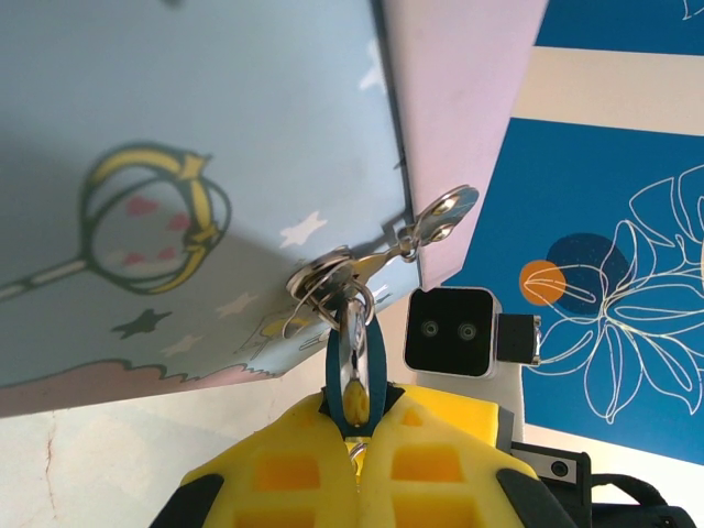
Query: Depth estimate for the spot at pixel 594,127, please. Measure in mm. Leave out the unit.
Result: 598
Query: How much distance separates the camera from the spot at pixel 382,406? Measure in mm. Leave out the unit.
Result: 91
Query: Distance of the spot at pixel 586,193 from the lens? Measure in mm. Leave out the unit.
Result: 589
